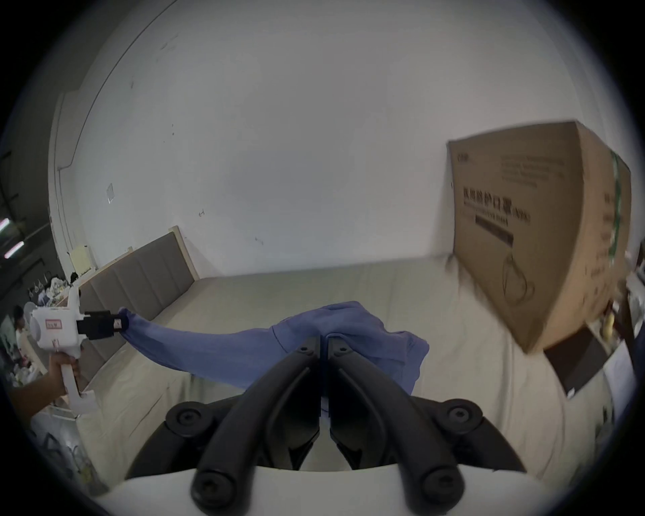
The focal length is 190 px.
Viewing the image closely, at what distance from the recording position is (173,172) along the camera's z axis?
0.847 metres

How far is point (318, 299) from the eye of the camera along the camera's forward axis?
659 millimetres

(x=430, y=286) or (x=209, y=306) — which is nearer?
(x=430, y=286)

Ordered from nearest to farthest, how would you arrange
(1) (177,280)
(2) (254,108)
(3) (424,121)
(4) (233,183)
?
(3) (424,121) < (2) (254,108) < (4) (233,183) < (1) (177,280)

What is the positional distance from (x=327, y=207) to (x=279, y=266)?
1.288 feet

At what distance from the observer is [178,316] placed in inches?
27.72

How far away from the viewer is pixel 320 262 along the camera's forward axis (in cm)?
91.4

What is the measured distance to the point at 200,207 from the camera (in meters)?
0.912

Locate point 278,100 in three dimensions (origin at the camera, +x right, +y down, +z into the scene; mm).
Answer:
(-188, -675, 625)

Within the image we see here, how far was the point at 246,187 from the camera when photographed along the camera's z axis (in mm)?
823

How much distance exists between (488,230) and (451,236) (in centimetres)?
31.4

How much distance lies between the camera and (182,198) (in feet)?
2.980

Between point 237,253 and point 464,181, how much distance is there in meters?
1.117

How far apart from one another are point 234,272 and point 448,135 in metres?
1.288

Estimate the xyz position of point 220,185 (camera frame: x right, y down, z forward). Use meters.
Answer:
(-0.517, -0.368, 0.839)

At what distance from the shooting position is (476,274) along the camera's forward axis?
1.759 ft

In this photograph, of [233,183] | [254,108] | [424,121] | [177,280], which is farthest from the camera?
[177,280]

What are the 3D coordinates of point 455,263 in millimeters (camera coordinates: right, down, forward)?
(549, 21, 668)

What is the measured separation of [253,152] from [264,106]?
0.217 m

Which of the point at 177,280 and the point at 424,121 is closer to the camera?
the point at 424,121

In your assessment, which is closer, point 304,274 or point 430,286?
point 430,286

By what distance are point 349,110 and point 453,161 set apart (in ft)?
1.511

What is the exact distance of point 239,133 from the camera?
0.712m
